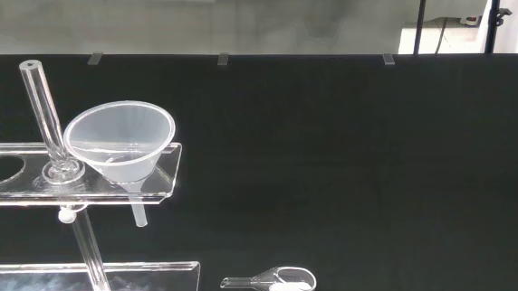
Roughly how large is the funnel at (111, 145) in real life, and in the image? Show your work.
Physical size ≈ 7.3 cm
Endpoints: (97, 171), (137, 101)
Apparent size = √((137 − 97)² + (171 − 101)²) = 81 px
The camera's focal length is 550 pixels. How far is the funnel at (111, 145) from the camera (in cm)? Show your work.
Depth = focal length × physical size ÷ apparent size = 550 × 7.3 ÷ 81 = 49.6 cm
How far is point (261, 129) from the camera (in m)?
0.856
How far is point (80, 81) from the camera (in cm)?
95.5
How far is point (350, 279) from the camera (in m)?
0.633
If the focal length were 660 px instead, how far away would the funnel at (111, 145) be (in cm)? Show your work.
Depth = focal length × physical size ÷ apparent size = 660 × 7.3 ÷ 81 = 59.5 cm
